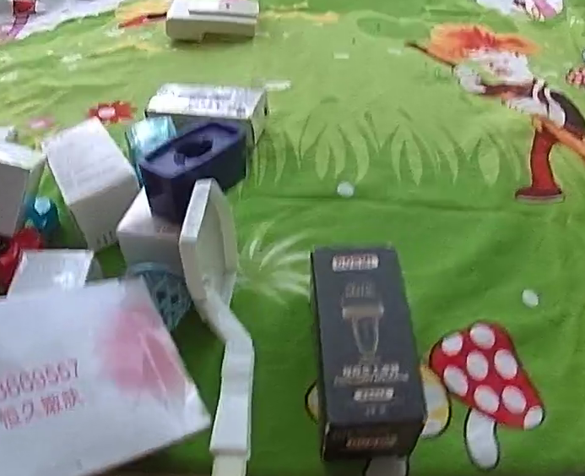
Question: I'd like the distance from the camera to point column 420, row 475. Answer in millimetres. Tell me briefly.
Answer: In this image, the depth of point column 420, row 475 is roughly 201 mm.

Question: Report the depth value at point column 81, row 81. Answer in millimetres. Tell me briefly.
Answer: In this image, the depth of point column 81, row 81 is roughly 406 mm.

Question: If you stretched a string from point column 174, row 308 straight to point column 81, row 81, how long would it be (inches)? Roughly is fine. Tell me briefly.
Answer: The real-world distance between point column 174, row 308 and point column 81, row 81 is approximately 11 in.

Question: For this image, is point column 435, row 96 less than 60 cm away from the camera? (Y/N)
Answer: Y.

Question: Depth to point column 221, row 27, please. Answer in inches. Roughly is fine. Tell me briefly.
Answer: From the lens, point column 221, row 27 is about 17 in away.

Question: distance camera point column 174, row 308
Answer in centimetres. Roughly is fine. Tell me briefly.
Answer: Point column 174, row 308 is at a depth of 23 cm.

